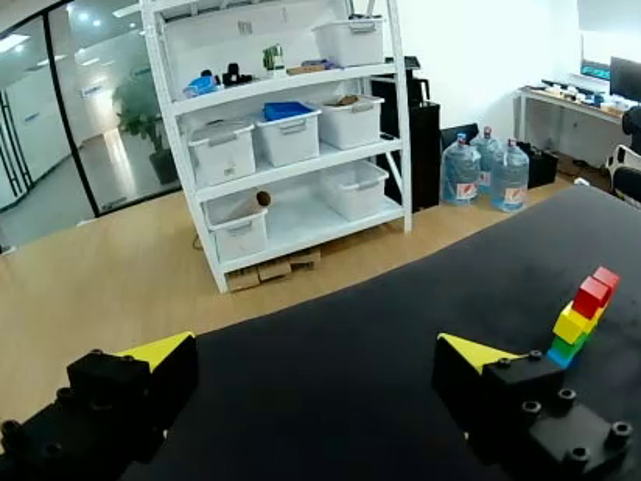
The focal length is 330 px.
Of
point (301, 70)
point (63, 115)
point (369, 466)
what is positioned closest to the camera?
point (369, 466)

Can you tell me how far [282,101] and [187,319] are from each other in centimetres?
118.8

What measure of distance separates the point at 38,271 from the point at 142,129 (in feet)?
5.017

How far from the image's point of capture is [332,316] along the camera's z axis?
1.476 feet

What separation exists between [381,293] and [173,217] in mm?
2336

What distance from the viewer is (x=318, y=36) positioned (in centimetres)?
143.3

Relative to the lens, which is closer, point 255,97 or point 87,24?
point 255,97

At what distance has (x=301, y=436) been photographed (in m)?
0.302

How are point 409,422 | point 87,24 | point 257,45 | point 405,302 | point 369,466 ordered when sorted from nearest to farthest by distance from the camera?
point 369,466, point 409,422, point 405,302, point 257,45, point 87,24

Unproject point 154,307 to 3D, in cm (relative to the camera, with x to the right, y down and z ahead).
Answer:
(-86.2, 36.2, 153.7)

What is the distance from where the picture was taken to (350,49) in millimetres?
1299

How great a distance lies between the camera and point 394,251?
172.8cm

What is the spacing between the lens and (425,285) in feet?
1.565

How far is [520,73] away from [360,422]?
3.094 metres

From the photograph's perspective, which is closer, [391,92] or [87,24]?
[391,92]

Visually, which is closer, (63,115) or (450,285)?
(450,285)

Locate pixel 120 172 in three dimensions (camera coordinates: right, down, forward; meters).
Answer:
(-1.851, -0.608, 2.581)

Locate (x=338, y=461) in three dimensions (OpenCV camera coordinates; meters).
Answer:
(0.019, 0.221, 0.273)

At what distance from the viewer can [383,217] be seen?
177.3 centimetres

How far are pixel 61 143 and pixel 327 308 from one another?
312.6cm

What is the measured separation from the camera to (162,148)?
263.2 cm

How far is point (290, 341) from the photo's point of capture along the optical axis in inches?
16.52

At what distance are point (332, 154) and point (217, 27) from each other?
952mm
